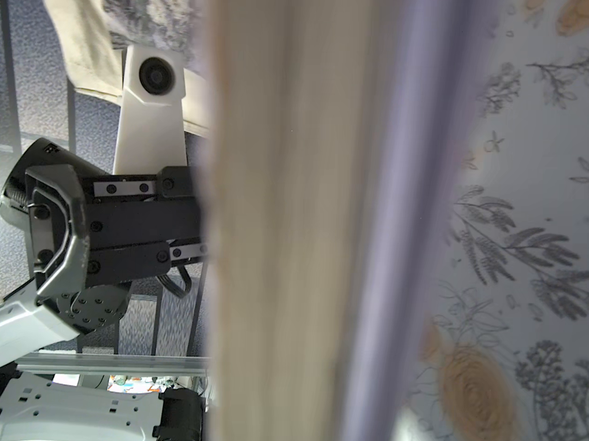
Query: What is the direct line distance between the surface at [145, 372] and the surface at [104, 339]?
Result: 0.131 m
Query: Which sits in front relative to the camera, the surface at [118, 247] or the surface at [145, 372]?
Result: The surface at [118, 247]
Query: How far is the surface at [174, 152] from where the picture was taken?
Result: 0.209 m
Query: Estimate the depth separation of the surface at [104, 339] relative to the surface at [554, 206].
Result: 0.641 m
Query: Which sits closer to the camera, the surface at [91, 72] or the surface at [213, 376], in this frame?
Result: The surface at [213, 376]
Query: Distance of the surface at [118, 247] relative to the surface at [213, 376]?
Result: 0.139 m
